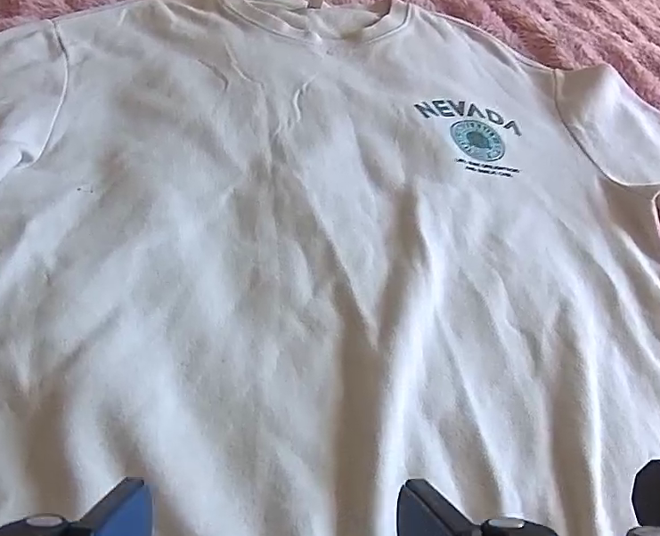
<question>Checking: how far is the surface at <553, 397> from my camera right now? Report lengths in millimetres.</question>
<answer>Estimated at 366 mm.</answer>
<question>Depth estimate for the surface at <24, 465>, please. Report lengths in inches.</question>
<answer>10.9 in or so.</answer>
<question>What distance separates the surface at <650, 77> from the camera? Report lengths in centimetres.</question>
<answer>About 66.5 cm from the camera.</answer>
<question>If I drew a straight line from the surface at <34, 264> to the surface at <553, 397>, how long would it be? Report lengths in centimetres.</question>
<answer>About 31.0 cm, straight-line.</answer>
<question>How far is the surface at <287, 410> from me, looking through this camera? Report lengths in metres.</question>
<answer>0.326 m, roughly.</answer>
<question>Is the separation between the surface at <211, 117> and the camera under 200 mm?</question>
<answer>no</answer>
